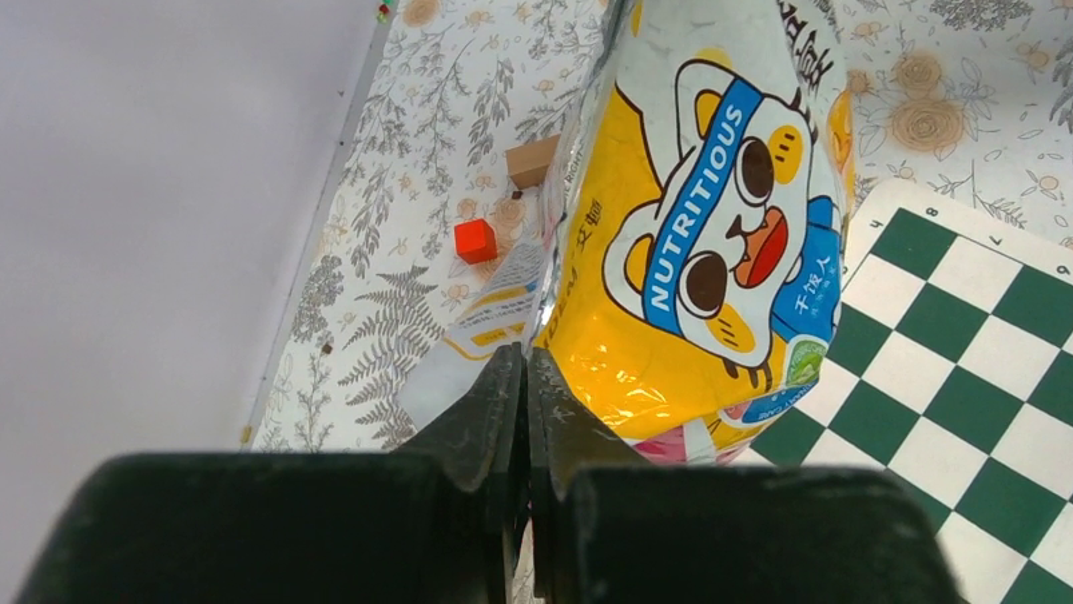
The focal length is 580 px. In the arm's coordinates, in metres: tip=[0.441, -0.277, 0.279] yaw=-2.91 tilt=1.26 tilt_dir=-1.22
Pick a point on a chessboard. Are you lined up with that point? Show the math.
Chessboard: pixel (952, 397)
Spot straight below the gripper: (661, 449)
Gap right in the image ≈ 0.170 m
Gap up in the image ≈ 0.025 m
Image right, in the arm's axes = (cos(yaw), sin(yaw)) = (cos(-2.91), sin(-2.91)) = (-0.973, -0.230)
Image up, in the arm's axes = (-sin(yaw), cos(yaw)) = (0.230, -0.973)
Move = gap right × image right + gap up × image up = 0.170 × (-0.973, -0.230) + 0.025 × (0.230, -0.973) = (-0.160, -0.063) m
Target = tip + move = (0.441, -0.277) + (-0.160, -0.063) = (0.281, -0.340) m
Distance to move = √((-0.160)² + (-0.063)²) = 0.172 m
Lined up (within 0.02 m)? 0.172 ≥ 0.02, so no
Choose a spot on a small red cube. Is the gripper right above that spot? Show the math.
Small red cube: pixel (476, 243)
Spot straight below the gripper: (661, 449)
Gap right in the image ≈ -0.125 m
Gap up in the image ≈ 0.154 m
Image right, in the arm's axes = (cos(yaw), sin(yaw)) = (cos(-2.91), sin(-2.91)) = (-0.973, -0.230)
Image up, in the arm's axes = (-sin(yaw), cos(yaw)) = (0.230, -0.973)
Move = gap right × image right + gap up × image up = -0.125 × (-0.973, -0.230) + 0.154 × (0.230, -0.973) = (0.157, -0.121) m
Target = tip + move = (0.441, -0.277) + (0.157, -0.121) = (0.598, -0.398) m
Distance to move = √(0.157² + (-0.121)²) = 0.198 m
Lined up (within 0.02 m)? 0.198 ≥ 0.02, so no
